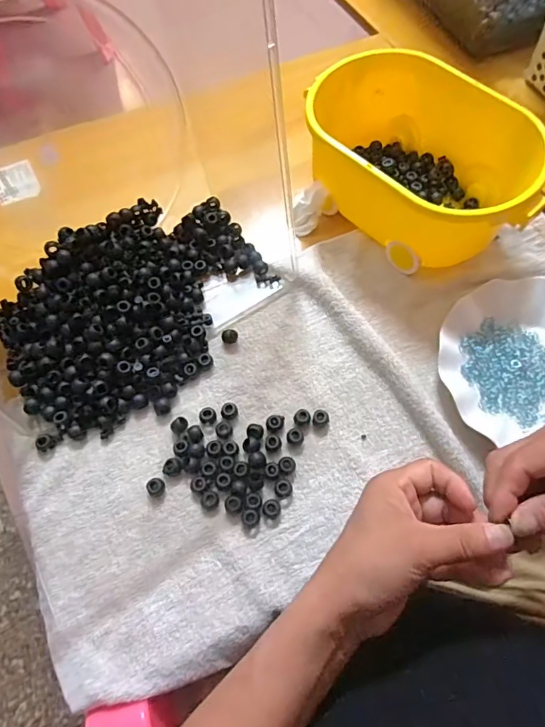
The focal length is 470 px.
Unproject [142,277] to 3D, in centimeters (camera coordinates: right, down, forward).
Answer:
(-12.7, -8.4, 46.0)

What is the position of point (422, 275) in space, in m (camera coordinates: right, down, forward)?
(0.157, -0.092, 0.493)

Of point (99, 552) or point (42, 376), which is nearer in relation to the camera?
point (99, 552)

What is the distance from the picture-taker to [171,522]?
401 mm

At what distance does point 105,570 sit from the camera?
0.384 meters

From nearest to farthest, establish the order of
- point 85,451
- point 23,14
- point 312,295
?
point 23,14 < point 85,451 < point 312,295

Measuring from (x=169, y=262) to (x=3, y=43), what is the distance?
210 millimetres

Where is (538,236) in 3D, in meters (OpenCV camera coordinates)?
(0.291, -0.139, 0.515)

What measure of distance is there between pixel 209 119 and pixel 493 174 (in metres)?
0.310

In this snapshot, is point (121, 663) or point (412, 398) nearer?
point (121, 663)

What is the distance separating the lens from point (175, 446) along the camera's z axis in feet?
1.365

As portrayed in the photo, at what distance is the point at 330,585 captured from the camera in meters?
0.296

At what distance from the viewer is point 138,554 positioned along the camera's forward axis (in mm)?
390

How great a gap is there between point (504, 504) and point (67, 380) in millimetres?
363

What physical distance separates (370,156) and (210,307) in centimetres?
26.5

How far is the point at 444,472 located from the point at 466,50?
0.626 metres

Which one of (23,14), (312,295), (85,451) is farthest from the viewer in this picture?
(312,295)

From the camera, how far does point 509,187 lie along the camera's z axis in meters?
0.508

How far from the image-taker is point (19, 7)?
13.34 inches

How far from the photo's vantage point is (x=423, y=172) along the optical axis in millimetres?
535

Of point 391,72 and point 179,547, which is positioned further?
point 391,72

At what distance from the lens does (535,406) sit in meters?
0.431

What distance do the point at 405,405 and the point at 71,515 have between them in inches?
12.16
